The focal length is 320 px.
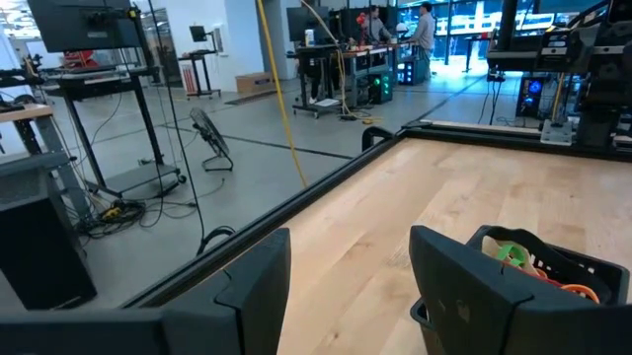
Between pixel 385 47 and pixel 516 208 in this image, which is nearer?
pixel 516 208

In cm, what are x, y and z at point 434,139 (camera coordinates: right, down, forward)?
(26.5, -9.5, 72.8)

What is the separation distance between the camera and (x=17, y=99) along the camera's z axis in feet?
6.49

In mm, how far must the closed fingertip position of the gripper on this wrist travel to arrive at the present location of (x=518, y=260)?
226

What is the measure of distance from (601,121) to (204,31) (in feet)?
19.48

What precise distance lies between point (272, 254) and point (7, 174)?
86.65 inches

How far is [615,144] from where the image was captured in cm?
57.7

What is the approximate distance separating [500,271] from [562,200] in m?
0.48

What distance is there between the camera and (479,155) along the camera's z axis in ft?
2.05

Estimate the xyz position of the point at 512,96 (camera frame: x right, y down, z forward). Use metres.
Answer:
(2.665, -1.170, 4.370)

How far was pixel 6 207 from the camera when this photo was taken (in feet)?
4.09

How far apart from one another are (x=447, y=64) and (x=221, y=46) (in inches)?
152.88

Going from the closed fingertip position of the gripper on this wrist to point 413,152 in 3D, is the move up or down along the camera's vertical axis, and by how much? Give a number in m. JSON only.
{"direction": "up", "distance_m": 0.078}

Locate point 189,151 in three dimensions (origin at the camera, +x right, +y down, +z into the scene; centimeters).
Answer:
(-142.6, -32.6, 351.5)

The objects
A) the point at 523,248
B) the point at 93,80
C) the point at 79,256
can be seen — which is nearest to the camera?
the point at 523,248

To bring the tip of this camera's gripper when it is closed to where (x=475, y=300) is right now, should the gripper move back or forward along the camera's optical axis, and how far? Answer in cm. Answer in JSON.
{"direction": "back", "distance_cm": 4.1}

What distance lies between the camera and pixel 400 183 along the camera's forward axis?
53.5 centimetres

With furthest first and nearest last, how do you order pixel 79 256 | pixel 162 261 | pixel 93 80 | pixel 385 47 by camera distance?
pixel 385 47 → pixel 93 80 → pixel 162 261 → pixel 79 256

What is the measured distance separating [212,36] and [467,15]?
162.38 inches

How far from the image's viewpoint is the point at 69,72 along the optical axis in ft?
7.21

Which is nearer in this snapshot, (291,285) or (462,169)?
(291,285)

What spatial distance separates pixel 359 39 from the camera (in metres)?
4.65

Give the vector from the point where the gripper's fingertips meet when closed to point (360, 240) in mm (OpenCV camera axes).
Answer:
(42, 54, 287)

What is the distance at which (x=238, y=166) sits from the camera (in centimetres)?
302.7

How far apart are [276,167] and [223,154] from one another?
1.791ft

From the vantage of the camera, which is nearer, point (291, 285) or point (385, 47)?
point (291, 285)

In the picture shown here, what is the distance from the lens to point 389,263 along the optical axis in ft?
1.15
